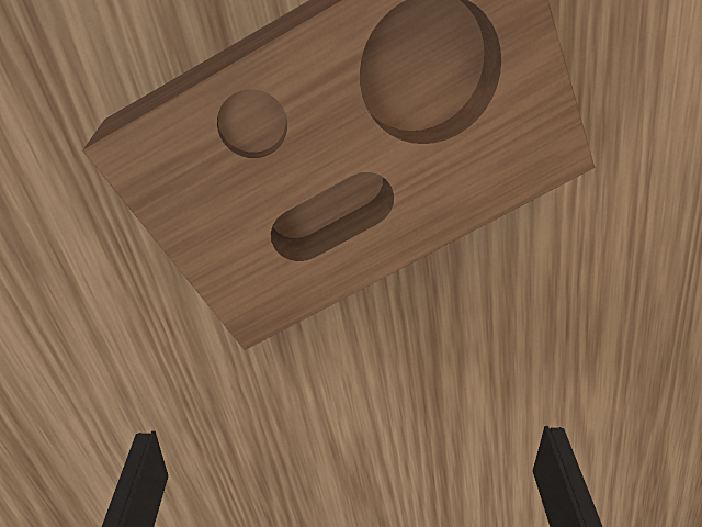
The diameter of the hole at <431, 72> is 3.8cm.
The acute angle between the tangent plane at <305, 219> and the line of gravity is 90 degrees.
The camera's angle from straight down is 31 degrees.
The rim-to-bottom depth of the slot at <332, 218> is 1.5cm.
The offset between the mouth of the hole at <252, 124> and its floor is 0.5cm.
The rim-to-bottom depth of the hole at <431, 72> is 1.2cm.
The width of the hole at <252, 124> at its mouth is 1.8cm.
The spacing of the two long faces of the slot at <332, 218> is 1.7cm.
